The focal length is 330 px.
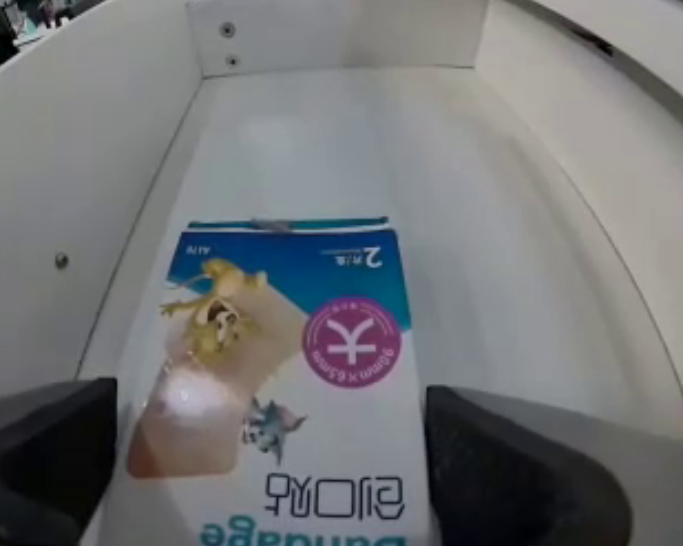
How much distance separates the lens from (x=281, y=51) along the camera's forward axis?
0.897 ft

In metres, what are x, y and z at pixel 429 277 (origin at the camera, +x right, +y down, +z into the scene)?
(0.040, 0.002, 0.152)

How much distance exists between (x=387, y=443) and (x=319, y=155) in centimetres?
17.0

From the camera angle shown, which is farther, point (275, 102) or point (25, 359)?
point (275, 102)

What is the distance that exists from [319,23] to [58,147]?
26.0 centimetres

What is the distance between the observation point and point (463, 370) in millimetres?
127

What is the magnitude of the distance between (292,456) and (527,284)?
129mm

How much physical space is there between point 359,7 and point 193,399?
1.075ft

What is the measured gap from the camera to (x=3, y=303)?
0.076 meters

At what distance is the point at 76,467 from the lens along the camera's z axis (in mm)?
56

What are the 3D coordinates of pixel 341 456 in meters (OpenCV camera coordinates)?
(0.001, 0.045, 0.080)

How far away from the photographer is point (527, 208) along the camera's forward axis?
0.185 metres

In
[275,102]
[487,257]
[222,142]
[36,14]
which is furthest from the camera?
[36,14]

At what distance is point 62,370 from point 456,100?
1.057ft

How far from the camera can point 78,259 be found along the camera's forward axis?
118 millimetres

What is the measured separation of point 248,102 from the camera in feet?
0.812

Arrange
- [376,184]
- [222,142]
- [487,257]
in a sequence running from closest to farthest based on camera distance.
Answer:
[487,257], [376,184], [222,142]

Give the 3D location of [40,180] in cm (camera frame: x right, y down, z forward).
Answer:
(-11.3, -3.3, 9.1)

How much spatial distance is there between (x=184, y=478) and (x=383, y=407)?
0.175 feet

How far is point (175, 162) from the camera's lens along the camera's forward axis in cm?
19.9

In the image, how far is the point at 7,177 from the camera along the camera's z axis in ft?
0.244

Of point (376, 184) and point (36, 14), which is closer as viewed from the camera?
point (376, 184)

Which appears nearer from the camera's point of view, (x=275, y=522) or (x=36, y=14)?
(x=275, y=522)
